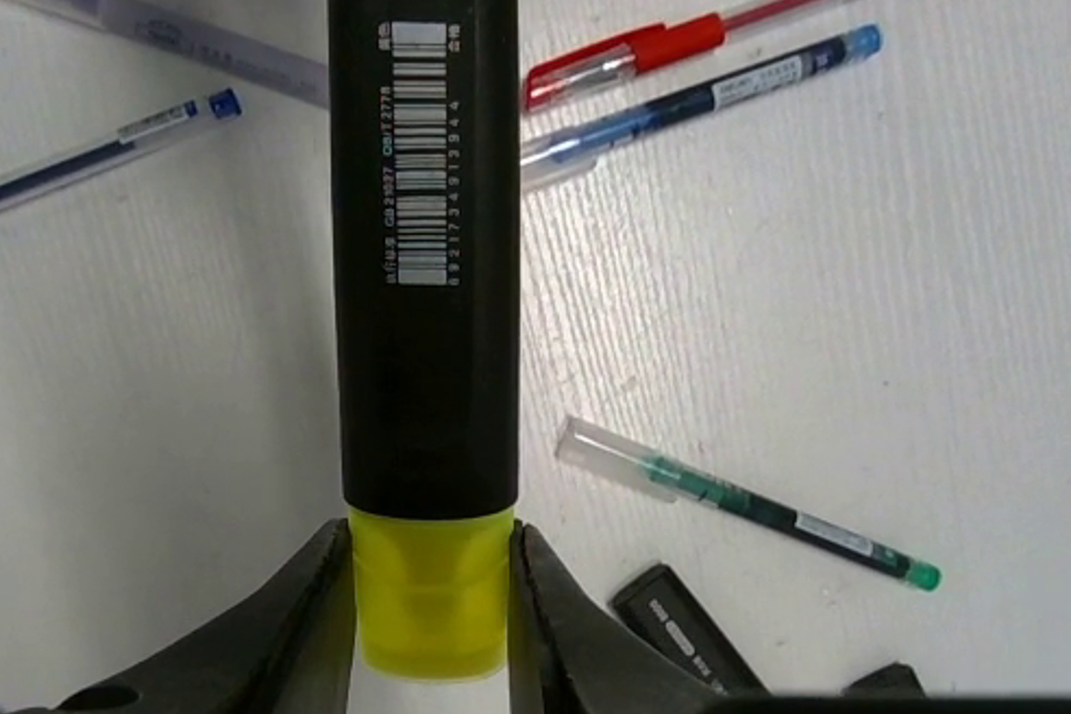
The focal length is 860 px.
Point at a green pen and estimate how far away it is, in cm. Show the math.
Location: (588, 447)
Opposite edges: (563, 437), (939, 582)
Size in pixels = √((939 - 563)² + (582 - 437)²) = 403 px
True size ≈ 14.2 cm
Depth = focal length · true size / size in pixels = 860 · 14.2 / 403 = 30.3 cm
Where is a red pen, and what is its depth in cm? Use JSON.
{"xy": [647, 48], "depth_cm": 26.4}
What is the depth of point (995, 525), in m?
0.301
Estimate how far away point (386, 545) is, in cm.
13.1
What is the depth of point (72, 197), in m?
0.264
